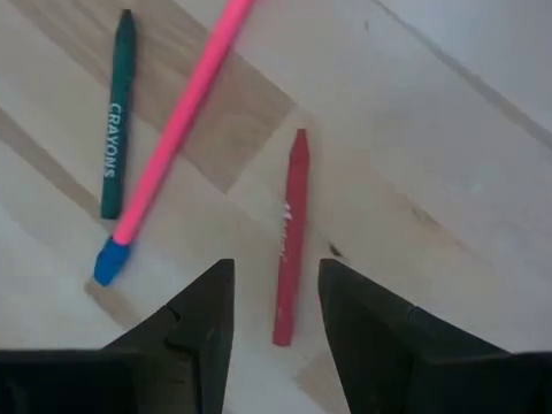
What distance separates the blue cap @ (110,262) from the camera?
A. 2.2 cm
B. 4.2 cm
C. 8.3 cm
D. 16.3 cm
D

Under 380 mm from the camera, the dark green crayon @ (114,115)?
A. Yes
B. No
A

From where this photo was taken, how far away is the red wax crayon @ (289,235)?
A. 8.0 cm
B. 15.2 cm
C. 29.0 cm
B

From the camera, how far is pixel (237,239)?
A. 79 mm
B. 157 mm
B

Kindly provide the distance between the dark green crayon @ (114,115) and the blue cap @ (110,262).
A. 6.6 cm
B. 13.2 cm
A

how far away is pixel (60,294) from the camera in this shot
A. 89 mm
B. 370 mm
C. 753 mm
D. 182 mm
D

